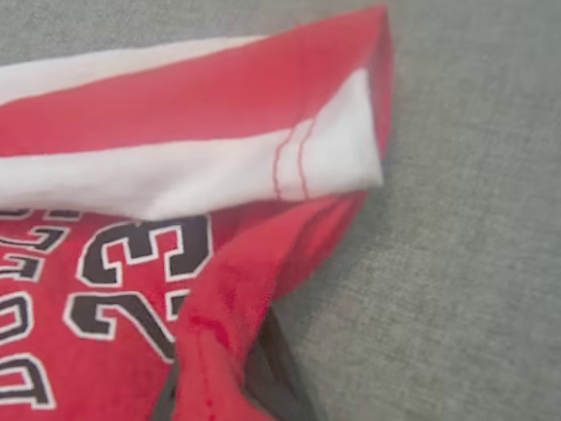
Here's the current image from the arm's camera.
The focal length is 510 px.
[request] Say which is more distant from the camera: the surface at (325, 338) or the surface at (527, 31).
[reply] surface at (527, 31)
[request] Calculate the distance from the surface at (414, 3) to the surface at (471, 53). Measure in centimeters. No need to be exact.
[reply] 3
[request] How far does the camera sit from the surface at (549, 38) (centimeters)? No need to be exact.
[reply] 14
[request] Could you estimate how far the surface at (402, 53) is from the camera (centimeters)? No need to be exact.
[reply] 15
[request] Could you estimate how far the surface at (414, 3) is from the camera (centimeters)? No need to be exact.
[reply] 16
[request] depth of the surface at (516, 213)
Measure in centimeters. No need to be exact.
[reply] 12
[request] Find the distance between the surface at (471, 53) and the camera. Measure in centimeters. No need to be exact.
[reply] 15
